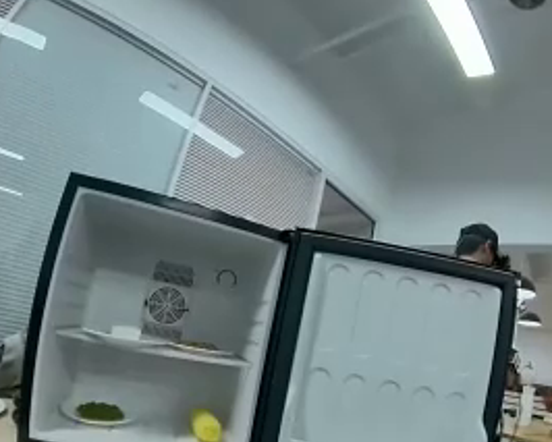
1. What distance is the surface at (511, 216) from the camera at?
225.9cm
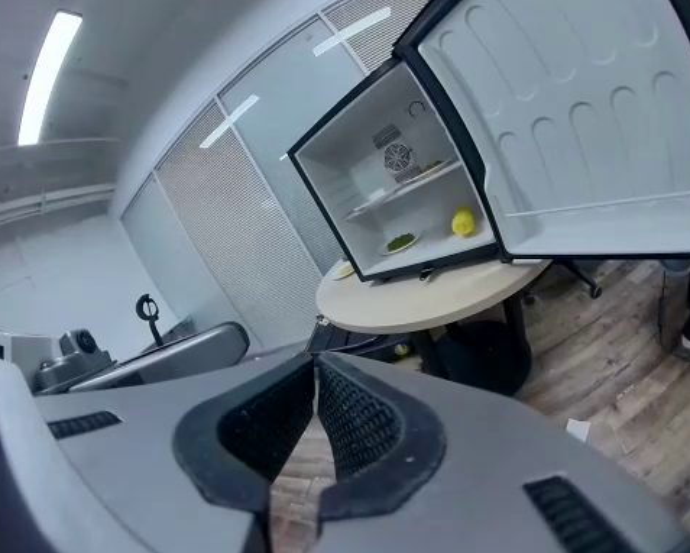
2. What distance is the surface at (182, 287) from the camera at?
217.5cm
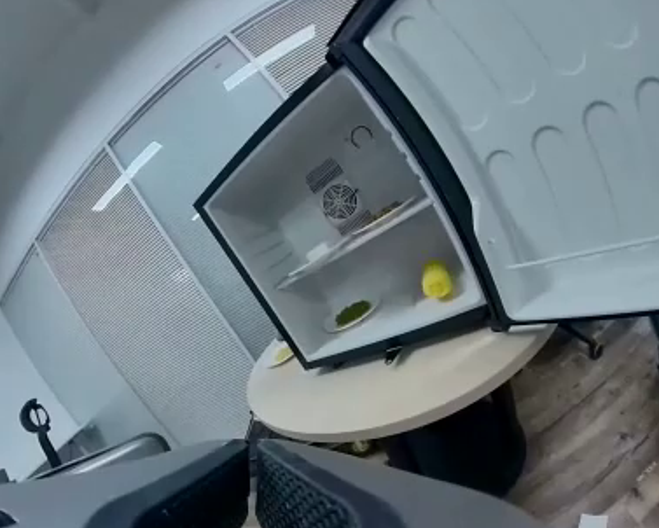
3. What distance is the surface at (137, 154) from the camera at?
142.7cm
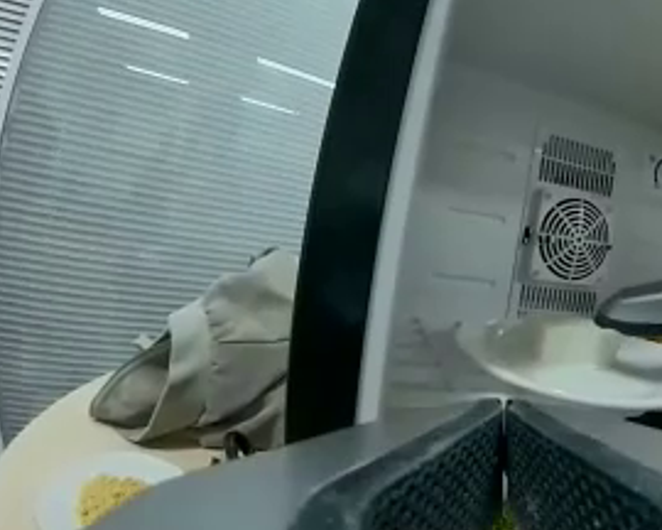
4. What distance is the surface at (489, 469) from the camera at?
9.3cm
